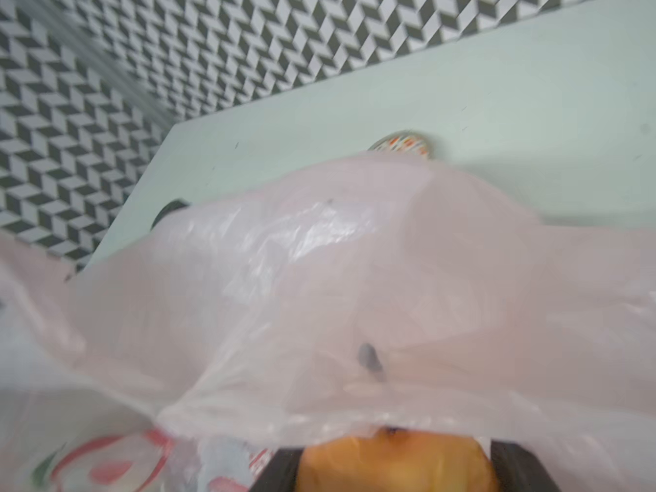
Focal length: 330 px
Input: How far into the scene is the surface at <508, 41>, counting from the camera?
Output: ~348 millimeters
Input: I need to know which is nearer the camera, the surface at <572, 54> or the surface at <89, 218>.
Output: The surface at <572, 54>
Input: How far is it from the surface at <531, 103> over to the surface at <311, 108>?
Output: ~290 millimeters
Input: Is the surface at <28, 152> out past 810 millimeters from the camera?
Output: No
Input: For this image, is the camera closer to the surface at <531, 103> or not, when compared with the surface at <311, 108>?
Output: Yes
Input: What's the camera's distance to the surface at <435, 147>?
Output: ~330 millimeters
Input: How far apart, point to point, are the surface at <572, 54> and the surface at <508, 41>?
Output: ~74 millimeters
